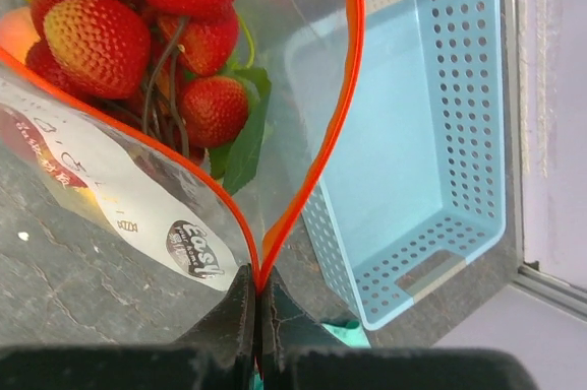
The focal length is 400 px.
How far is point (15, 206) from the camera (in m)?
0.300
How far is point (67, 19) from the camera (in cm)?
13.9
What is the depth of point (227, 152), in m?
0.196
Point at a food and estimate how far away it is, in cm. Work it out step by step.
Location: (98, 39)
Edge pixels: (65, 71), (138, 16)
Span in the image = √((138 − 65)² + (71 − 16)²) = 91 px
Physical span ≈ 3.5 cm
Distance from the camera = focal length × physical span / span in the image = 400 × 3.5 / 91 = 15.4 cm
